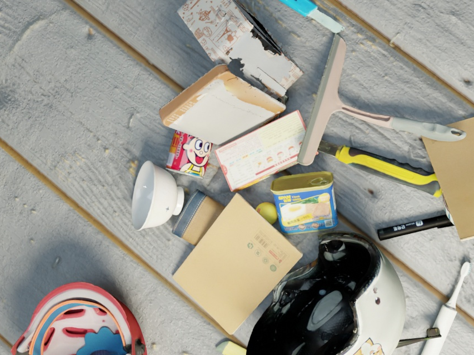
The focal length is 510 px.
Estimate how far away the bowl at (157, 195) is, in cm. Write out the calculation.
Endpoints: (149, 160), (149, 228)
True size ≈ 11.4 cm
Apparent size = 228 - 160 = 68 px
Distance from the camera = focal length · true size / apparent size = 510 · 11.4 / 68 = 85.5 cm
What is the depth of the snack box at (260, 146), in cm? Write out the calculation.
Endpoints: (222, 171), (305, 131)
True size ≈ 15.3 cm
Apparent size = √((305 - 222)² + (171 - 131)²) = 92 px
Distance from the camera = focal length · true size / apparent size = 510 · 15.3 / 92 = 84.8 cm
